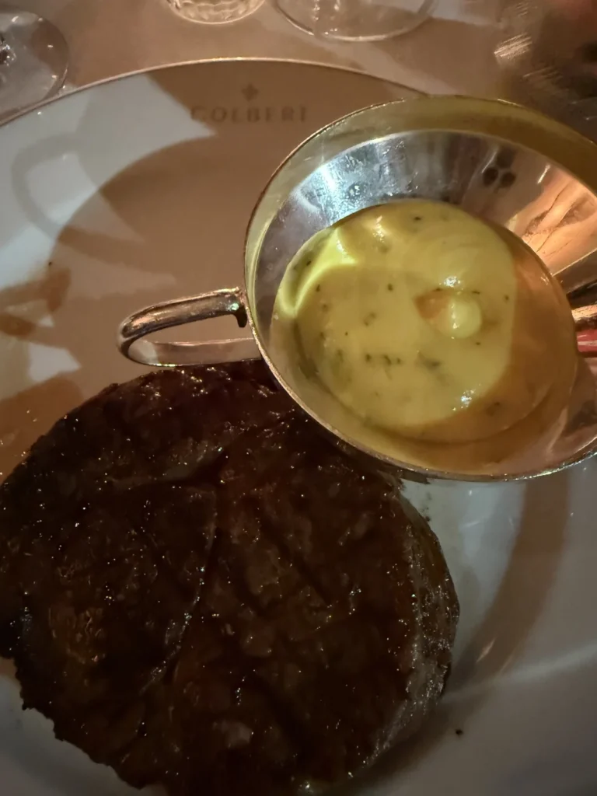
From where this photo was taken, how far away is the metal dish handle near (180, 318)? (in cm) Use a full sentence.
Relative to the camera, the metal dish handle near (180, 318) sits at a depth of 22.4 centimeters.
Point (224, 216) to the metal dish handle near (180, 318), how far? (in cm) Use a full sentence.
The vector from point (224, 216) to the metal dish handle near (180, 318) has a length of 6.4 centimeters.
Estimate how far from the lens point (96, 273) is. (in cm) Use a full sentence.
The range from the camera to point (96, 273) is 27.3 centimeters.
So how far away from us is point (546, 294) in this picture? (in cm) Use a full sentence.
From the viewpoint of this photo, point (546, 294) is 24.9 centimeters away.
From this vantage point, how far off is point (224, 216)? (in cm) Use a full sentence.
Relative to the camera, point (224, 216) sits at a depth of 28.0 centimeters.
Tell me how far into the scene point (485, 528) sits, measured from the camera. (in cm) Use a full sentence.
Point (485, 528) appears at a camera distance of 24.6 centimeters.
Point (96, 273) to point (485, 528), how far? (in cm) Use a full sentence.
Point (96, 273) and point (485, 528) are 11.8 centimeters apart.
